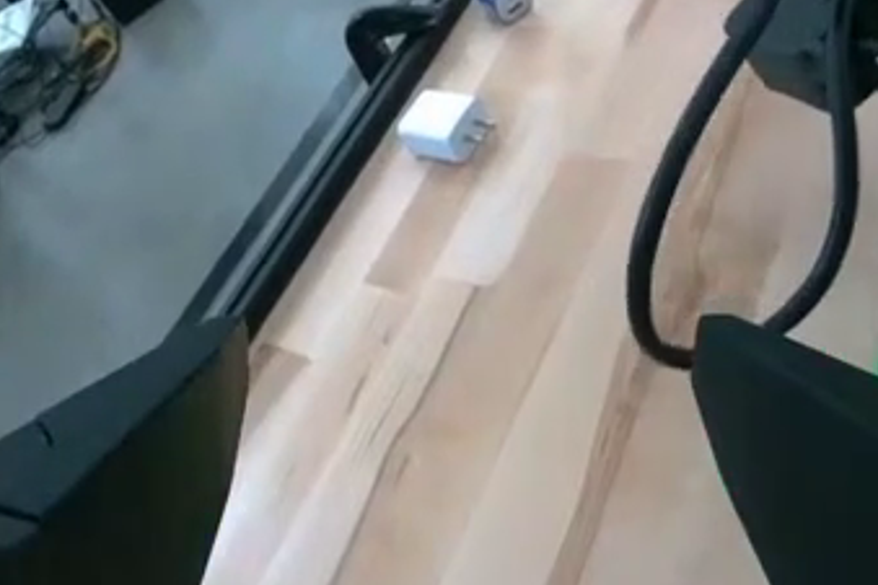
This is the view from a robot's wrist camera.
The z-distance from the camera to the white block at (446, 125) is 52 cm.
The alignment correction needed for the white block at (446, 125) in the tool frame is 2 cm to the right and 8 cm down.
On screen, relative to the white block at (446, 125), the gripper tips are lower.
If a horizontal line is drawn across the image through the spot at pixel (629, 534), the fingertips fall above it.
